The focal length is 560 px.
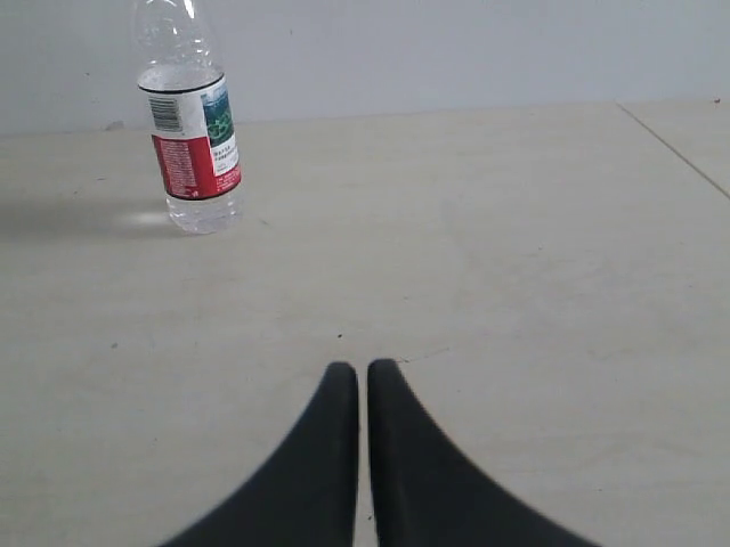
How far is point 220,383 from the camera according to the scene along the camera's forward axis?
338 millimetres

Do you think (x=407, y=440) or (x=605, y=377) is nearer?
(x=407, y=440)

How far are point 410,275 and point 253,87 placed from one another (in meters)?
0.329

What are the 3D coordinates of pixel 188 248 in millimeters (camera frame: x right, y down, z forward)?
(-140, -1, 451)

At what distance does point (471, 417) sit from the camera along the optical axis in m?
0.313

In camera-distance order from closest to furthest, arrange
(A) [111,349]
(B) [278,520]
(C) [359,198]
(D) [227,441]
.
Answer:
(B) [278,520] → (D) [227,441] → (A) [111,349] → (C) [359,198]

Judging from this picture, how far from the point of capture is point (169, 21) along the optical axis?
0.385m

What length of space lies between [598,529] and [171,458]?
0.699 feet

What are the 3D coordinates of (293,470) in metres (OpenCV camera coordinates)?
(-0.010, 0.030, 0.077)

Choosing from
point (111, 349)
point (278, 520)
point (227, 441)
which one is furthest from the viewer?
point (111, 349)

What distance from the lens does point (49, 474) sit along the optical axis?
0.292 meters

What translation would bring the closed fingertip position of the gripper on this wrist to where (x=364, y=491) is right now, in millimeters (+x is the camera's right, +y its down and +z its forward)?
(-1, 10, -17)

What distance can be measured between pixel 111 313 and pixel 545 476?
0.294 meters

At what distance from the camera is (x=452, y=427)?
308 mm

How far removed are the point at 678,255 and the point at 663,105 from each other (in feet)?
1.031

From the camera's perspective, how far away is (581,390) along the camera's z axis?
328 mm

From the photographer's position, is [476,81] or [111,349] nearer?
[111,349]

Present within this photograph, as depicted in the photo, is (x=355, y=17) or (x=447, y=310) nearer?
(x=447, y=310)

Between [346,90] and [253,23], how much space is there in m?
0.120

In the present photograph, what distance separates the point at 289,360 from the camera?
351mm

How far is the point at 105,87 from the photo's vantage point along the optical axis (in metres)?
0.620

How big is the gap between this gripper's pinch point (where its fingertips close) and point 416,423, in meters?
0.031

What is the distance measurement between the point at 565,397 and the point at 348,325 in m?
0.140

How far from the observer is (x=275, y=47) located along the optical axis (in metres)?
0.604

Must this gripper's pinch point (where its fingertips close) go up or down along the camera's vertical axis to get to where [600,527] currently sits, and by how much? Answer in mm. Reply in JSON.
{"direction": "down", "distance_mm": 95}

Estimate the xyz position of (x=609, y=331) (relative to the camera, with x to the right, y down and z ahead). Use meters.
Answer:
(0.159, 0.052, 0.366)

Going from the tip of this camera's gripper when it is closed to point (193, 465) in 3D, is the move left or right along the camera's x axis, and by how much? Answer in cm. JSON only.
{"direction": "left", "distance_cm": 9.0}
